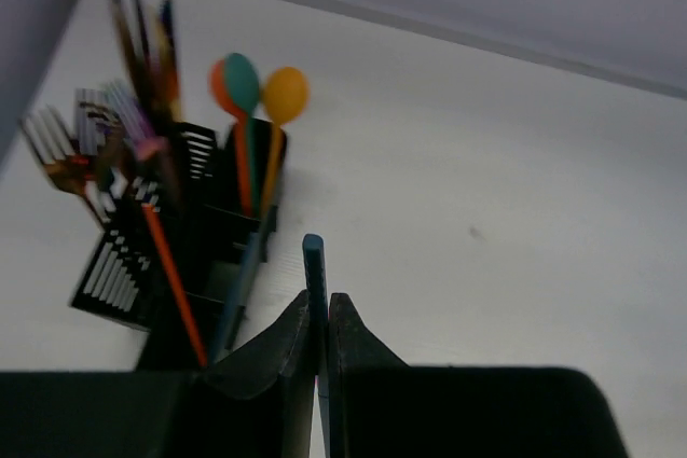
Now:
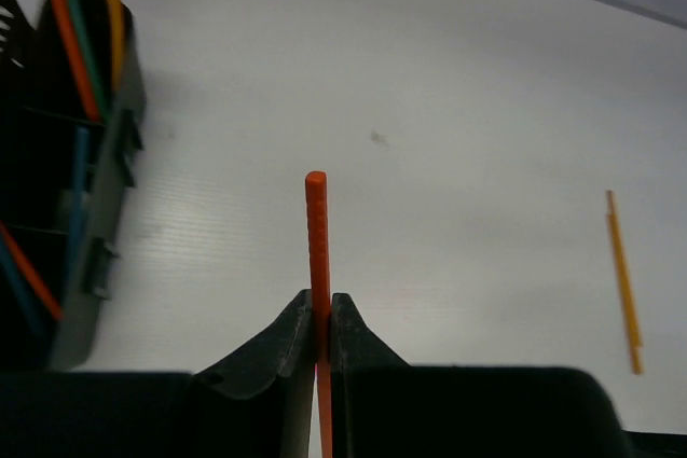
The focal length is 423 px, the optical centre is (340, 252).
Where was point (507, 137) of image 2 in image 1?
[606, 236]
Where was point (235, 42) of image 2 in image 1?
[358, 147]
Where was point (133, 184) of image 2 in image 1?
[266, 260]
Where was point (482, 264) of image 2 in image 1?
[573, 360]
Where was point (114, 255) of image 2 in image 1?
[246, 318]
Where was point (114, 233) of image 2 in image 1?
[247, 299]
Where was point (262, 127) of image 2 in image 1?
[374, 218]
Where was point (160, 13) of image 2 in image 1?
[301, 124]
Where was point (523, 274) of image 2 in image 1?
[619, 375]
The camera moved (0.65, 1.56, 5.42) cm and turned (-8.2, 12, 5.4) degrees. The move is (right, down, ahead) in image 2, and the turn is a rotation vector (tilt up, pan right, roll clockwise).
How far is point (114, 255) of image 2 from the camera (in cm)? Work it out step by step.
Same point in image 1: (246, 318)
Lens distortion: small
With the camera's turn undone = (246, 318) rotated by (8.2, -12, -5.4) degrees = (153, 273)
Disparity in x = 153 - 114 = 39 px
Pixels from centre = 153 - 340 = -187 px
Depth = (focal length * move right - pixels from centre * move ahead) / disparity = (423 * 0.65 - (-187) * 5.42) / 39 = (274.95 - (-1013.54)) / 39 = 1288.49 / 39 = 33.0 cm
